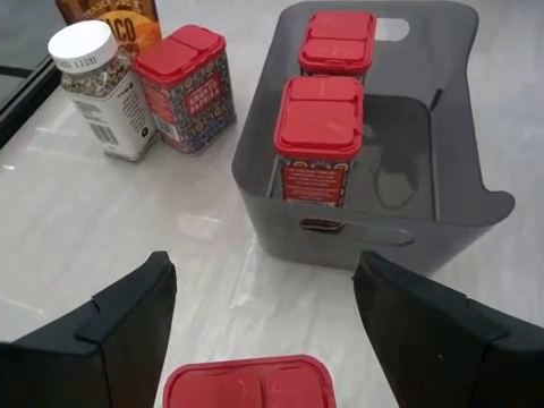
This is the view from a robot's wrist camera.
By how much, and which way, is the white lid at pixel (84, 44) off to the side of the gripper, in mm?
120 mm to the left.
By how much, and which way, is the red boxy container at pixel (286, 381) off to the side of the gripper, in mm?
11 mm to the right.
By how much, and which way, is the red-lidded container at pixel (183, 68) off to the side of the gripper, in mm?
48 mm to the left.
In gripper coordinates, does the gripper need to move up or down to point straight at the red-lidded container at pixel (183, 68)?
Go up.
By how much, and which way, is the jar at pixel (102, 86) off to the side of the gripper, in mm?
111 mm to the left.
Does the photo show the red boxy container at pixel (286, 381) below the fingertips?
Yes.
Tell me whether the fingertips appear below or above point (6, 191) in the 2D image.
In the 2D image, the fingertips are below point (6, 191).
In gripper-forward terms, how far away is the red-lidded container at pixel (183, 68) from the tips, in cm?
21.5 cm from the fingertips.
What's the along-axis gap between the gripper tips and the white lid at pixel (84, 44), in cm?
Estimated 20.1 cm.
